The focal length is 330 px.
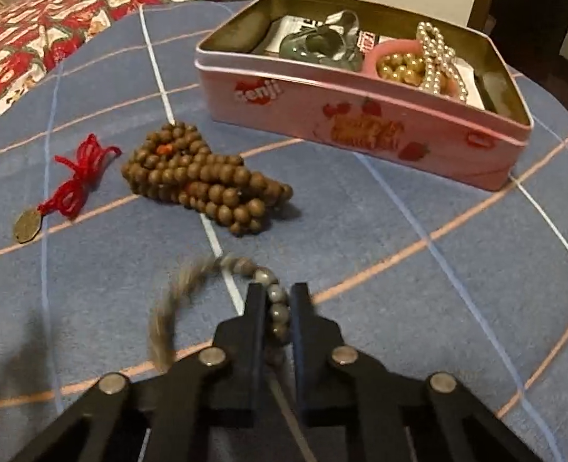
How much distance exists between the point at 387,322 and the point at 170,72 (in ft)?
0.752

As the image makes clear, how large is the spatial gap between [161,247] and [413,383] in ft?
0.387

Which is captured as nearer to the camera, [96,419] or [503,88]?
[96,419]

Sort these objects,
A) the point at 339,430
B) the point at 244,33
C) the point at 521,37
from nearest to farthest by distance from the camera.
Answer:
the point at 339,430 → the point at 244,33 → the point at 521,37

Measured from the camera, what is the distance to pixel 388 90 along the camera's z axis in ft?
0.463

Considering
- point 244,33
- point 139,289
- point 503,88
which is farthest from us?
point 244,33

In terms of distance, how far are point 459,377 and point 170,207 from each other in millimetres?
154

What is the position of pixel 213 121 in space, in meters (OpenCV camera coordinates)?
(-0.044, -0.068, 0.190)

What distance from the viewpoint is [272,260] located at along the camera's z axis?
0.139 m

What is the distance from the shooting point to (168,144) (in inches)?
6.24

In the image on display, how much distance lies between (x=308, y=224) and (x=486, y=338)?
0.326 ft

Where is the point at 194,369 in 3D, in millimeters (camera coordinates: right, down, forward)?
(-22, 35, 73)

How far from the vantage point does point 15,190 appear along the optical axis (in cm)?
15.3

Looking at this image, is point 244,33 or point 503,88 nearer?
point 503,88

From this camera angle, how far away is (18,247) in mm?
136

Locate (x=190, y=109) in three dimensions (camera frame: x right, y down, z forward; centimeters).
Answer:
(-6.1, -7.9, 19.6)

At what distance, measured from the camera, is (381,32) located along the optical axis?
239 mm

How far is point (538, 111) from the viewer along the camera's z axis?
207mm

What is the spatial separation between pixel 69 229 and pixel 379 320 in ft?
0.519

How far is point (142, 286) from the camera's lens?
0.130 meters

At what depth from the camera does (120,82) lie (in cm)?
21.3

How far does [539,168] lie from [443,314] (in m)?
0.146

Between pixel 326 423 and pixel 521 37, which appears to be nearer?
pixel 326 423
